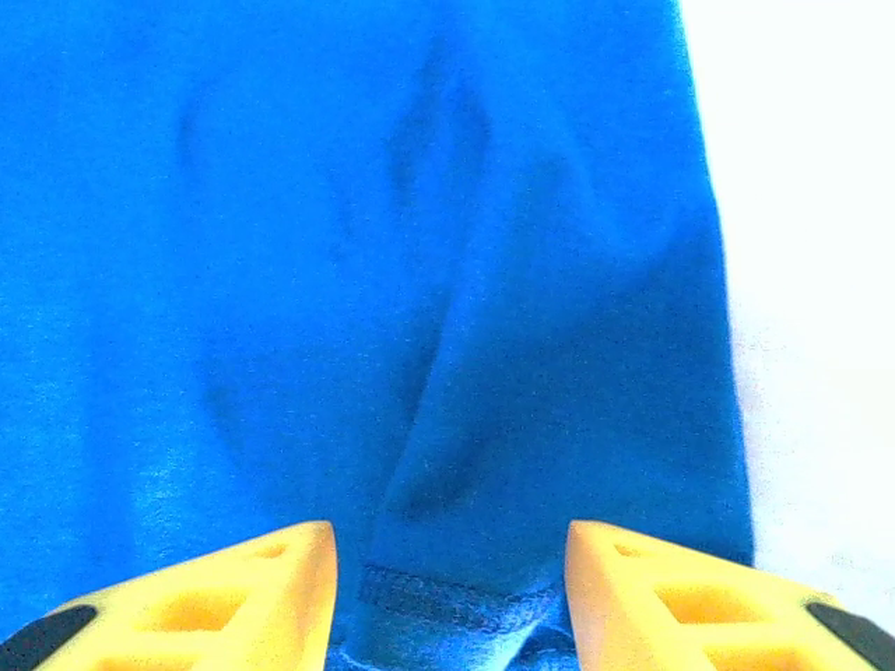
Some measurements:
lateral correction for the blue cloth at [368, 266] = left
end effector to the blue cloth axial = 2.1 in
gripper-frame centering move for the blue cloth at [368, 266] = 0.7 in to the left, 1.3 in up
